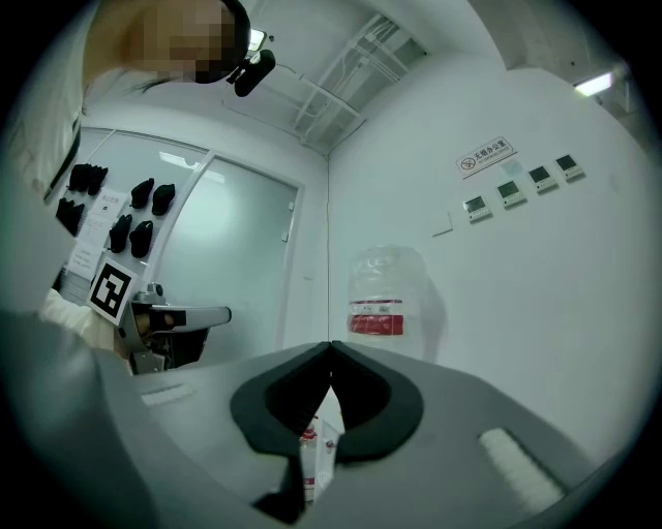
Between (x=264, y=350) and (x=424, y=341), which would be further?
(x=264, y=350)

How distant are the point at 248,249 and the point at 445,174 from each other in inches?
52.44

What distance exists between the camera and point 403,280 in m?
0.439

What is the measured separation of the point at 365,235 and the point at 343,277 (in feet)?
1.007

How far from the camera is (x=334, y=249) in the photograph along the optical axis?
119.7 centimetres

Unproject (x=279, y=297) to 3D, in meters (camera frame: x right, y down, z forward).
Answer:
(-0.397, 0.266, 1.155)

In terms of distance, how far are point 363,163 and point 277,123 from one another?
5.151 ft

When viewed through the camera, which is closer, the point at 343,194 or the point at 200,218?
the point at 200,218

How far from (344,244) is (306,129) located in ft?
6.578

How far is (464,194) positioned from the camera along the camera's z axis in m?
0.487

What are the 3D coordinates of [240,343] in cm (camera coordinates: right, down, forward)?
(-62.5, 55.8, 91.8)

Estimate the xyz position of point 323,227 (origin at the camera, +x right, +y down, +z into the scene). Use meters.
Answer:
(-0.077, -0.326, 1.442)

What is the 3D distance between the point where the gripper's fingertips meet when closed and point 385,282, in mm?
386

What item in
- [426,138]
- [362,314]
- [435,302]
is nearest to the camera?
[362,314]

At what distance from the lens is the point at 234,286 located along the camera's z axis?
3.293ft

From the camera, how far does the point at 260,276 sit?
1130 millimetres

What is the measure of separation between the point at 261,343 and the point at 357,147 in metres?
1.920

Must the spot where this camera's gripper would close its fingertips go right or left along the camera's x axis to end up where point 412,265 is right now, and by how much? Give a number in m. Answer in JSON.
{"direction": "right", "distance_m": 0.252}

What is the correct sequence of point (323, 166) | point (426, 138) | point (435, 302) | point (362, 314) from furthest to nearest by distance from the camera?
point (323, 166) → point (426, 138) → point (435, 302) → point (362, 314)

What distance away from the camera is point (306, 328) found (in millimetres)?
1174

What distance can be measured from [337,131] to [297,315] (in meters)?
2.510

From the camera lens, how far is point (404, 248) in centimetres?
44.6

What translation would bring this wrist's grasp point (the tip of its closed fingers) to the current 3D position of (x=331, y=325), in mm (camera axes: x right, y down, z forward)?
(8, 365, 878)

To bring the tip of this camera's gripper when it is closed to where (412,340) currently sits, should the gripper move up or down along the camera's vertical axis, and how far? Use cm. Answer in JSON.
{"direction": "down", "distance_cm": 17.6}

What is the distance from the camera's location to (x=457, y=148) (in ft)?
1.706

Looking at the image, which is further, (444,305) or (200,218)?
(200,218)

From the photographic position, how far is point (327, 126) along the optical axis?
174.5cm
